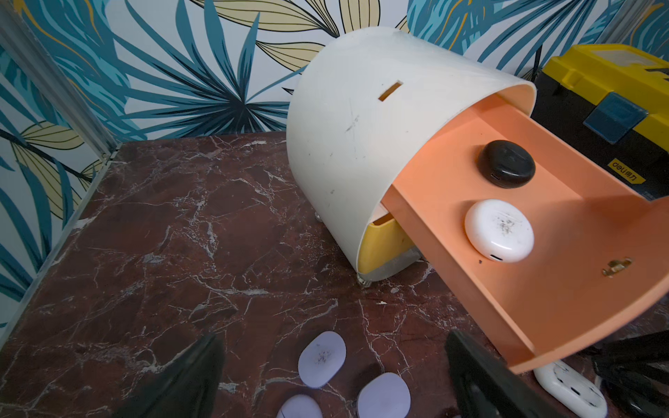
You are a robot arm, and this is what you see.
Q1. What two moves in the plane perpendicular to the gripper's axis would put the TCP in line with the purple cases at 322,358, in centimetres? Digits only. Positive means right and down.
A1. (-1.4, 17.3)

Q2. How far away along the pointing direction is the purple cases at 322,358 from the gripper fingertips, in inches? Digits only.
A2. 4.0

